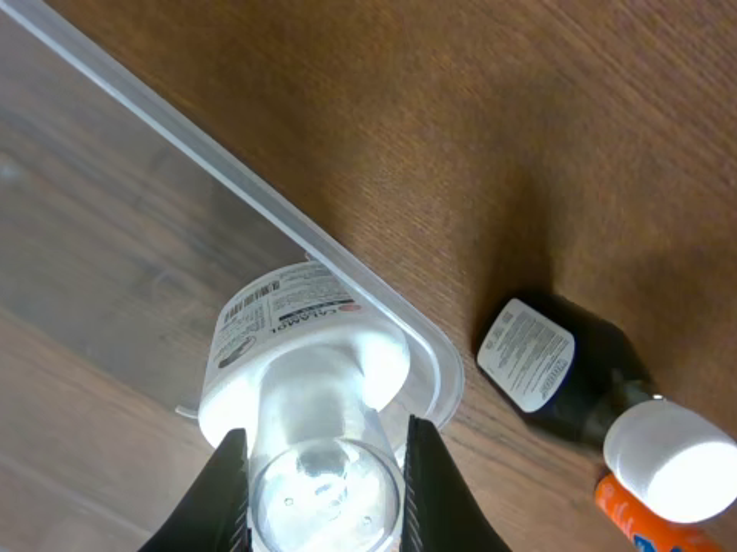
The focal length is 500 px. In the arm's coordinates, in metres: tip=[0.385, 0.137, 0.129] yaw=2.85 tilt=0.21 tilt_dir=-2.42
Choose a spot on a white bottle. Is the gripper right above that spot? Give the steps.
White bottle: pixel (309, 358)
Going straight down, the gripper lands at: (298, 457)
Offset right in the image ~ 0.005 m
Offset up in the image ~ 0.013 m
Image right, in the arm's axes = (cos(yaw), sin(yaw)) = (cos(2.85), sin(2.85)) = (-0.958, 0.287)
Image up, in the arm's axes = (-sin(yaw), cos(yaw)) = (-0.287, -0.958)
Move = offset right * image right + offset up * image up = 0.005 * (-0.958, 0.287) + 0.013 * (-0.287, -0.958) = (-0.009, -0.011) m
New position = tip + move = (0.385, 0.137) + (-0.009, -0.011) = (0.376, 0.126) m
Length of the move = sqrt((-0.009)**2 + (-0.011)**2) = 0.014 m
Lined up (within 0.02 m)? 0.014 < 0.02, so yes
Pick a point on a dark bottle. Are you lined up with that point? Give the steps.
Dark bottle: pixel (558, 359)
Going straight down, the gripper lands at: (298, 457)
Offset right in the image ~ 0.106 m
Offset up in the image ~ -0.019 m, after correcting for the viewing angle (in raw pixels, the point is above the landing spot)
Image right, in the arm's axes = (cos(yaw), sin(yaw)) = (cos(2.85), sin(2.85)) = (-0.958, 0.287)
Image up, in the arm's axes = (-sin(yaw), cos(yaw)) = (-0.287, -0.958)
Move = offset right * image right + offset up * image up = 0.106 * (-0.958, 0.287) + (-0.019) * (-0.287, -0.958) = (-0.096, 0.049) m
New position = tip + move = (0.385, 0.137) + (-0.096, 0.049) = (0.289, 0.186) m
Length of the move = sqrt((-0.096)**2 + 0.049**2) = 0.108 m
Lined up (within 0.02 m)? 0.108 >= 0.02, so no
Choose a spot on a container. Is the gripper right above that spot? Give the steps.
Container: pixel (46, 230)
Going straight down, the gripper lands at: (298, 457)
Offset right in the image ~ -0.094 m
Offset up in the image ~ 0.022 m
Image right, in the arm's axes = (cos(yaw), sin(yaw)) = (cos(2.85), sin(2.85)) = (-0.958, 0.287)
Image up, in the arm's axes = (-sin(yaw), cos(yaw)) = (-0.287, -0.958)
Move = offset right * image right + offset up * image up = -0.094 * (-0.958, 0.287) + 0.022 * (-0.287, -0.958) = (0.084, -0.048) m
New position = tip + move = (0.385, 0.137) + (0.084, -0.048) = (0.469, 0.089) m
Length of the move = sqrt(0.084**2 + (-0.048)**2) = 0.097 m
Lined up (within 0.02 m)? 0.097 >= 0.02, so no
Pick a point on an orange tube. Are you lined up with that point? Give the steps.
Orange tube: pixel (616, 503)
Going straight down, the gripper lands at: (298, 457)
Offset right in the image ~ 0.184 m
Offset up in the image ~ -0.126 m
Image right, in the arm's axes = (cos(yaw), sin(yaw)) = (cos(2.85), sin(2.85)) = (-0.958, 0.287)
Image up, in the arm's axes = (-sin(yaw), cos(yaw)) = (-0.287, -0.958)
Move = offset right * image right + offset up * image up = 0.184 * (-0.958, 0.287) + (-0.126) * (-0.287, -0.958) = (-0.140, 0.174) m
New position = tip + move = (0.385, 0.137) + (-0.140, 0.174) = (0.245, 0.311) m
Length of the move = sqrt((-0.140)**2 + 0.174**2) = 0.223 m
Lined up (within 0.02 m)? 0.223 >= 0.02, so no
